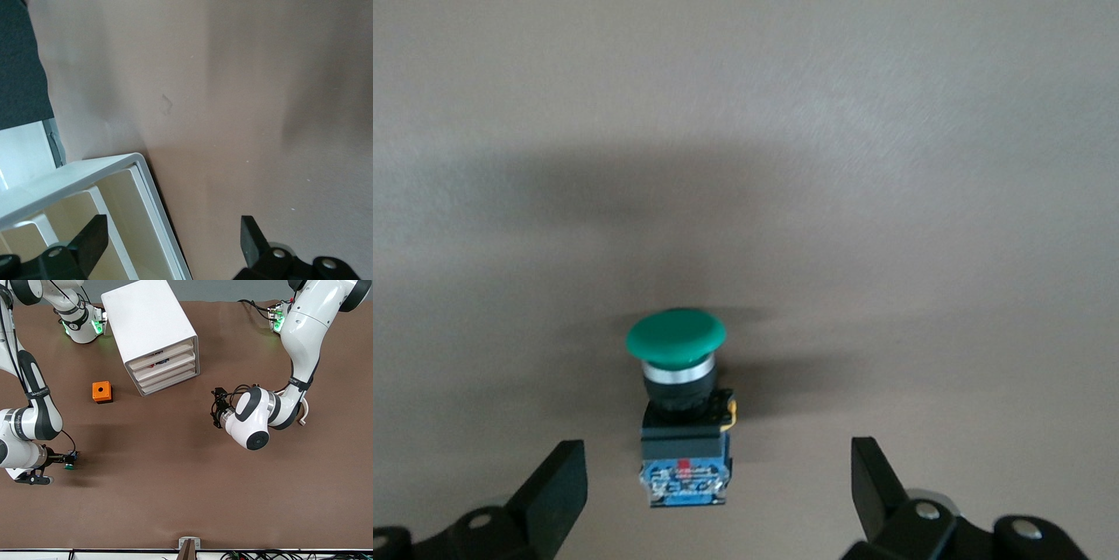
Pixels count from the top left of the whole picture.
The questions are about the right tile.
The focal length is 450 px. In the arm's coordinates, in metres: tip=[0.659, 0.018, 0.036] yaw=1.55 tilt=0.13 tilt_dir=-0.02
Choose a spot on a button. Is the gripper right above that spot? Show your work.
Button: at (679, 397)
Going straight down, the gripper lands at: (721, 419)
Offset right in the image: about -0.016 m
Offset up in the image: about 0.012 m
Image right, in the arm's axes = (cos(yaw), sin(yaw)) = (cos(1.55), sin(1.55)) = (0.021, 1.000)
Image up, in the arm's axes = (-sin(yaw), cos(yaw)) = (-1.000, 0.021)
Move = offset right * image right + offset up * image up = -0.016 * (0.021, 1.000) + 0.012 * (-1.000, 0.021) = (-0.012, -0.016) m
Goal = tip + move = (0.659, 0.018) + (-0.012, -0.016) = (0.647, 0.002) m
Distance to move = sqrt((-0.012)^2 + (-0.016)^2) = 0.02000 m
Lined up (within 0.02 m)? 0.02000 >= 0.02, so no
